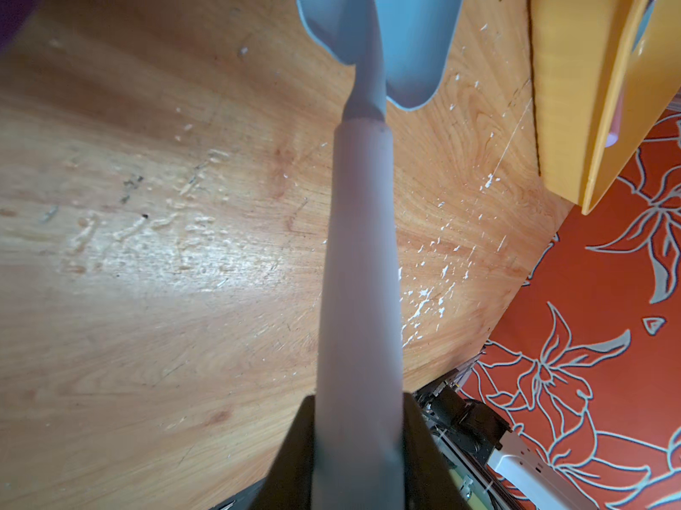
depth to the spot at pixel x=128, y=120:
0.097m
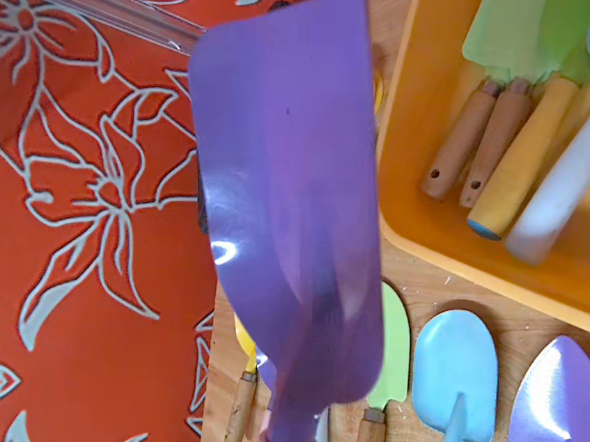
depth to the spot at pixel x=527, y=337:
0.305m
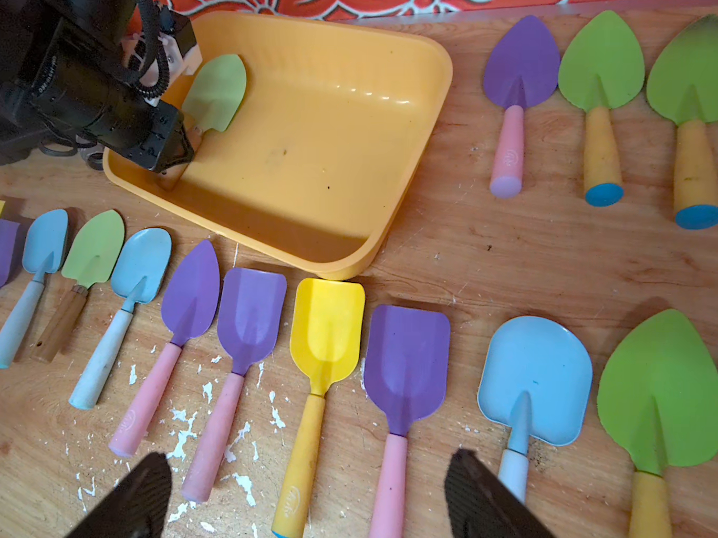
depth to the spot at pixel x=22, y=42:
0.225m
